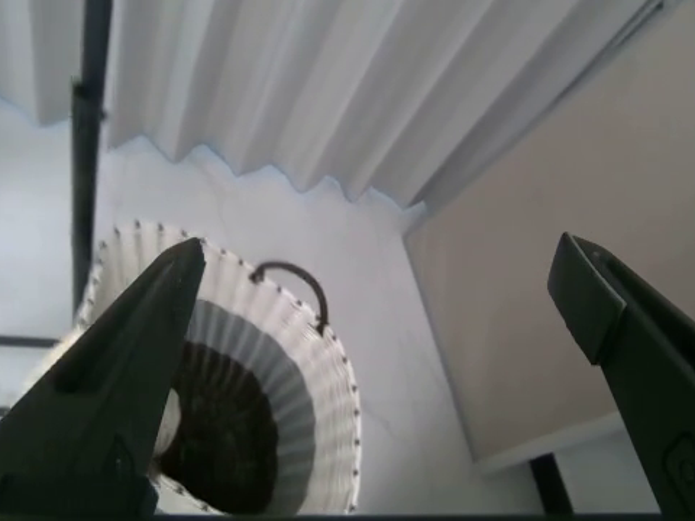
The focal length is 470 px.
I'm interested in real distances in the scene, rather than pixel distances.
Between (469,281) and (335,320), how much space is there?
40.6cm

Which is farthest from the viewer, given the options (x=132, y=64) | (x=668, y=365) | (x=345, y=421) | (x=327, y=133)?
(x=327, y=133)

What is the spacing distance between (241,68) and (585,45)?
891 millimetres

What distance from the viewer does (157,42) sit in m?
1.079

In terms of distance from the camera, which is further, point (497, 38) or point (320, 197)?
point (320, 197)

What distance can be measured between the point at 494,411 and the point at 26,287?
1151 millimetres

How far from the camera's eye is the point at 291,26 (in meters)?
1.076

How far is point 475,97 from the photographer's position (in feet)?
4.331

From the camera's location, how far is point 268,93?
121.1cm

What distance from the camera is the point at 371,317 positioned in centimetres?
138.4

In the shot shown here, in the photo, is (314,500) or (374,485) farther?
(374,485)

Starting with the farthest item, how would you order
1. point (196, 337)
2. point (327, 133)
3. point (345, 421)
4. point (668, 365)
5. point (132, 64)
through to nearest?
point (327, 133) > point (132, 64) > point (196, 337) > point (345, 421) > point (668, 365)

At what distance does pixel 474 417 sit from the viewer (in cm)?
127.8

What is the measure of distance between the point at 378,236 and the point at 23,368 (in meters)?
1.045

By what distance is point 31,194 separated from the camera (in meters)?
1.100

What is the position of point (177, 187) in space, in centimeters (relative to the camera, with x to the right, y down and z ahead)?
(-47.6, -20.5, 130.3)

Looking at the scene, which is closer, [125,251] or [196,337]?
[125,251]

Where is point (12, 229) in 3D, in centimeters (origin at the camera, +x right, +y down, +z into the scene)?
(-75.5, -7.0, 103.4)

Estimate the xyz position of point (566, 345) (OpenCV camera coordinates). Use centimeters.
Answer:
(51.4, 19.9, 109.6)

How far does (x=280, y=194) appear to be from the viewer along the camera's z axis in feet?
4.810

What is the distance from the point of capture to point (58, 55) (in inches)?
42.54

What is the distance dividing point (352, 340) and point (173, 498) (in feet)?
2.693

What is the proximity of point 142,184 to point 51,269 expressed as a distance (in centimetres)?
33.9
